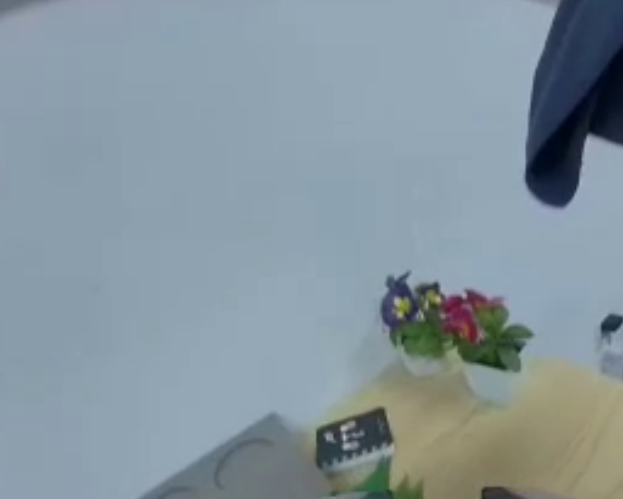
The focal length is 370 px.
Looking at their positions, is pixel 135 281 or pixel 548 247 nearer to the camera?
pixel 135 281

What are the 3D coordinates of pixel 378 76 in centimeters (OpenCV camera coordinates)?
(8.3, -24.8, 51.1)

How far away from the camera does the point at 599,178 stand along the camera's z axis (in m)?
0.794

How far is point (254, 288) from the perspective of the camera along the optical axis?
0.469 metres

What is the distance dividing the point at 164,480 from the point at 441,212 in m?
0.563

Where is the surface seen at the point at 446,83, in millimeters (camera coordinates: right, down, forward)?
(203, -278, 561)

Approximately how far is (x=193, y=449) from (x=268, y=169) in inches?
14.27

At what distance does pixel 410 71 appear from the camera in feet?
1.736

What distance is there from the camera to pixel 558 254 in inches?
28.87

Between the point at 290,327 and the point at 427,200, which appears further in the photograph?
the point at 427,200

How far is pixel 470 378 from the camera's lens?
1.356ft

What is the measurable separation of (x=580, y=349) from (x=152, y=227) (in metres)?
1.069

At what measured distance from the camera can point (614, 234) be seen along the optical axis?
0.857 metres

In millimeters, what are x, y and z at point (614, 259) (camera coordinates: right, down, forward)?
(908, -6, 874)

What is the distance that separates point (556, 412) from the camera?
342mm

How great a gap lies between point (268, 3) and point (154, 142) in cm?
21.4

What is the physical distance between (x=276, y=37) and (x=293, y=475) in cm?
51.4

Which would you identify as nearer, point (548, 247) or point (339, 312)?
point (339, 312)

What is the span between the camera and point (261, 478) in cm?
38.6

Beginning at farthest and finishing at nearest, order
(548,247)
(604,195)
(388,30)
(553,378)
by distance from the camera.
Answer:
(604,195) → (548,247) → (388,30) → (553,378)

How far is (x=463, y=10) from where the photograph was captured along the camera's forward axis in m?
0.560

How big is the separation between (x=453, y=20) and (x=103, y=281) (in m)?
0.625

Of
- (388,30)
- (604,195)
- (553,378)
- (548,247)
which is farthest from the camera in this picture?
(604,195)
